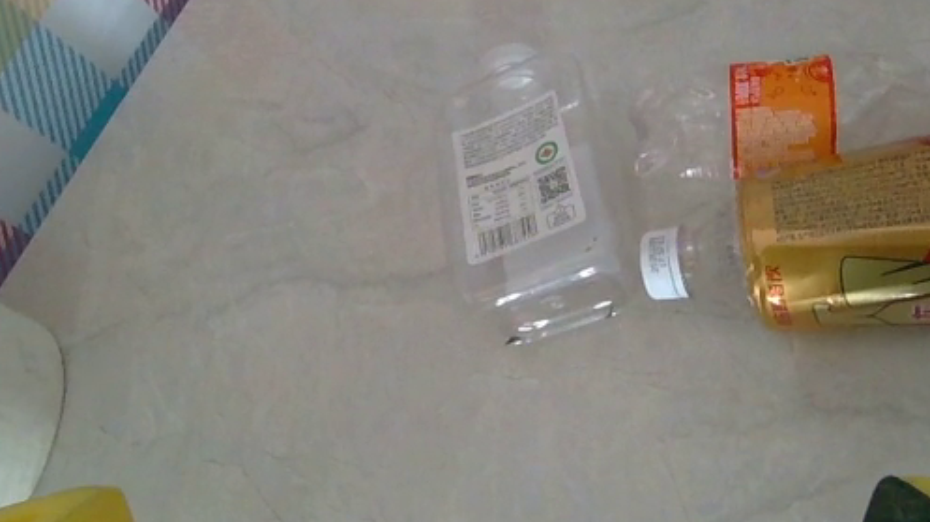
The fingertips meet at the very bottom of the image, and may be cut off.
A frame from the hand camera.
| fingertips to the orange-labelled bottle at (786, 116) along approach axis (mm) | 230 |
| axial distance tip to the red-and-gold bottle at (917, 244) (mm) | 155 |
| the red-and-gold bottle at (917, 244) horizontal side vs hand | right |
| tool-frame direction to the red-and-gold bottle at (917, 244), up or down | down |
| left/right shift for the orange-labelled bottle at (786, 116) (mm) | 122 to the right |
